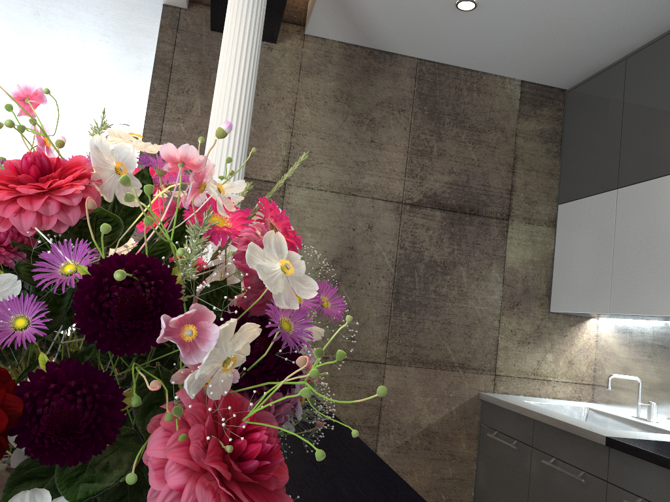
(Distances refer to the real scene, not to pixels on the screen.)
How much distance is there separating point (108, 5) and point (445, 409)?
3245 millimetres

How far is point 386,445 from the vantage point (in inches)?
139

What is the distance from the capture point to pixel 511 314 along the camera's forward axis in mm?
3762

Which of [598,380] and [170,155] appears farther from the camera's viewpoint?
[598,380]

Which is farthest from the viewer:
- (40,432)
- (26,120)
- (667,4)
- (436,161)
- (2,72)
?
(26,120)

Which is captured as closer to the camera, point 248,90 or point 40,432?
point 40,432

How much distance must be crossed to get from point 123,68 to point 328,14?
6.62 feet

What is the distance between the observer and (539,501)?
115 inches

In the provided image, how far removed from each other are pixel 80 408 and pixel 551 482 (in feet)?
9.69

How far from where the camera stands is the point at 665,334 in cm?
330

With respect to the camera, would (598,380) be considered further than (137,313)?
Yes

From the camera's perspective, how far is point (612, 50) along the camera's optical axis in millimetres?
3376

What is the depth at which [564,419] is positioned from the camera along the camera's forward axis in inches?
113

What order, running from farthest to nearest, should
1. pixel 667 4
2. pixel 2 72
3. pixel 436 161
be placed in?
pixel 2 72
pixel 436 161
pixel 667 4

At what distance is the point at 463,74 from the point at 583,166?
38.4 inches

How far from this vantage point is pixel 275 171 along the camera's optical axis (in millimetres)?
3515

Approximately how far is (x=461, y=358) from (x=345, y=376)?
757mm

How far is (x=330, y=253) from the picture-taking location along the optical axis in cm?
355

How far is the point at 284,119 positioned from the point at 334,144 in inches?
13.2

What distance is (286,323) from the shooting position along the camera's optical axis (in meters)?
0.47

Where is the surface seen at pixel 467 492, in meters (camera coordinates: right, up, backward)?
(0.82, -1.50, -3.60)

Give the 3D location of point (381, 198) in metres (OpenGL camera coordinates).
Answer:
(0.29, 0.33, -3.64)

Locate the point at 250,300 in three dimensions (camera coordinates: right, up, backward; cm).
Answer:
(-8, -5, -53)
